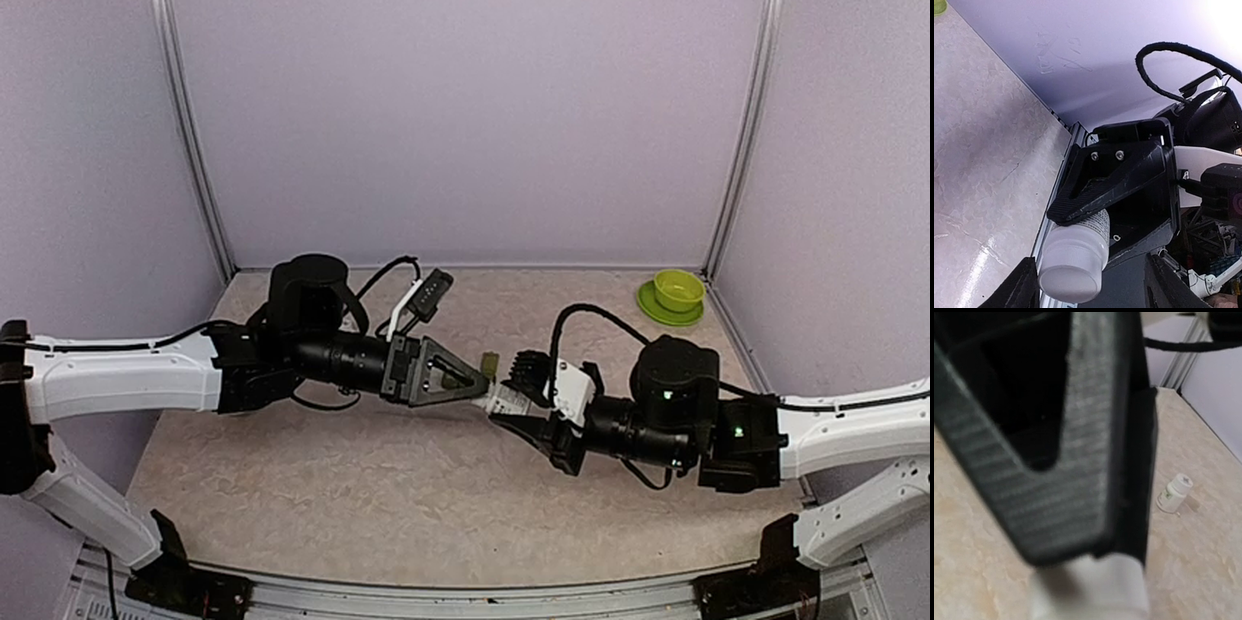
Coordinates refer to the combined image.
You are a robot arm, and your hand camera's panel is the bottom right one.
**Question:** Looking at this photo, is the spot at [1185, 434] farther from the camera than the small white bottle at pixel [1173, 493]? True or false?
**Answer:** true

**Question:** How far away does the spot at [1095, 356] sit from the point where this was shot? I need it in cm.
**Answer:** 7.2 cm

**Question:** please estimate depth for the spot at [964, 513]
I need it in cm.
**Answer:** 42.7 cm

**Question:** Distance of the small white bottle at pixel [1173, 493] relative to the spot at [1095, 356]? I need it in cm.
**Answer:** 48.0 cm

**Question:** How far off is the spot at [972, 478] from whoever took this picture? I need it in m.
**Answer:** 0.068 m

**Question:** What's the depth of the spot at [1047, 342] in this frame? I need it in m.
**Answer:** 0.102 m

